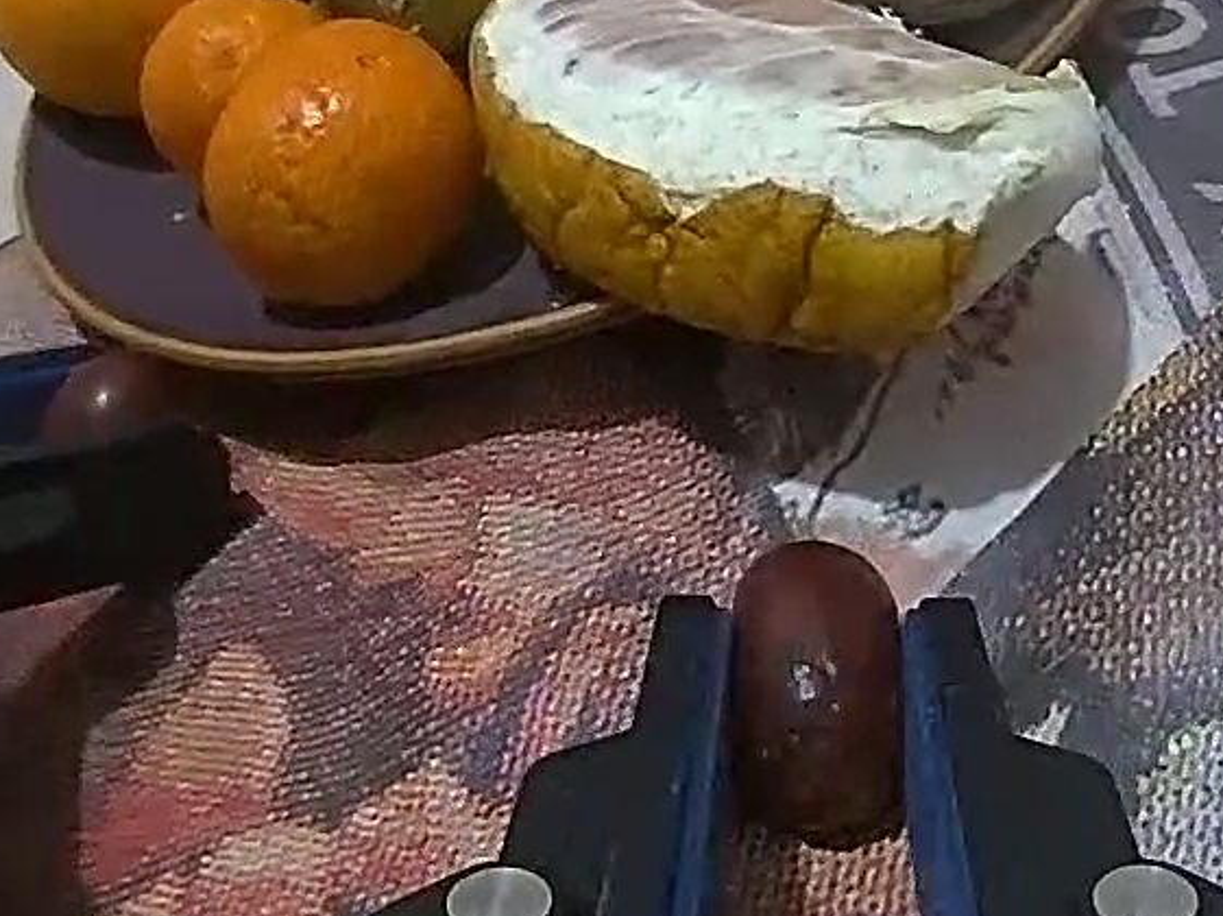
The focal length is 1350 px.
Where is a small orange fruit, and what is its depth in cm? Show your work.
Pixel: (347, 166)
Edges: (239, 266), (446, 59)
Size in the image = √((446 − 239)² + (266 − 59)²) = 293 px
Physical size ≈ 3.6 cm
Distance from the camera = focal length × physical size ÷ size in the image = 1350 × 3.6 ÷ 293 = 16.6 cm
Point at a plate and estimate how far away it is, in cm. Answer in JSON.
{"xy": [116, 225], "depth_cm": 19.2}
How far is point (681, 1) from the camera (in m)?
0.16
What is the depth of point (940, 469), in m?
0.14
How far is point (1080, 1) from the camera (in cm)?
16.1
